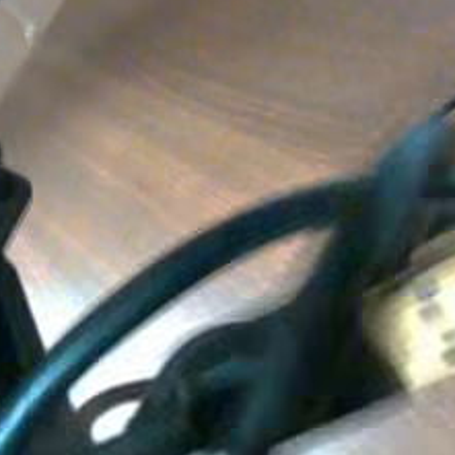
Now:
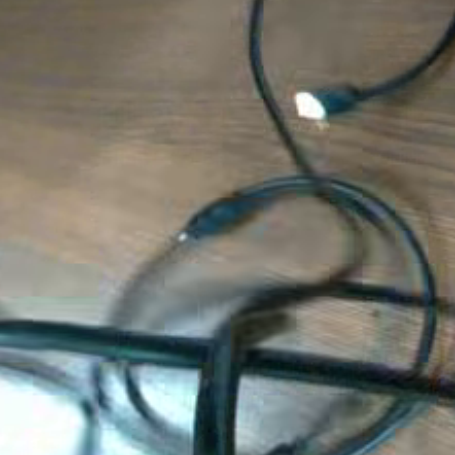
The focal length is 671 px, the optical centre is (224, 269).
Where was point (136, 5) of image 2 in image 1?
[357, 36]
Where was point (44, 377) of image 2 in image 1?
hidden
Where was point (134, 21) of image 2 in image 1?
[351, 51]
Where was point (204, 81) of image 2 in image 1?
[411, 125]
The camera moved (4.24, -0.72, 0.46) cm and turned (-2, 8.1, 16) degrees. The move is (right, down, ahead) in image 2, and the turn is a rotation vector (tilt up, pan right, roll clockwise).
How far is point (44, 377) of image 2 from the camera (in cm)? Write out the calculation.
Same point in image 1: hidden, so can't triangulate
Estimated depth ≈ 50.2 cm
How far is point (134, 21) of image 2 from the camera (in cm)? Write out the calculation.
Same point in image 1: (351, 51)
Lens distortion: small
With the camera's turn undone = (351, 51) rotated by (2, -8.1, -16) degrees = (189, 14)
Disparity in x = 189 - 134 = 55 px
Pixels from centre = 189 - 224 = -35 px
Depth = (focal length * move right - pixels from centre * move ahead) / disparity = (671 * 4.24 - (-35) * 0.46) / 55 = (2845.04 - (-16.1)) / 55 = 2861.14 / 55 = 52.0 cm
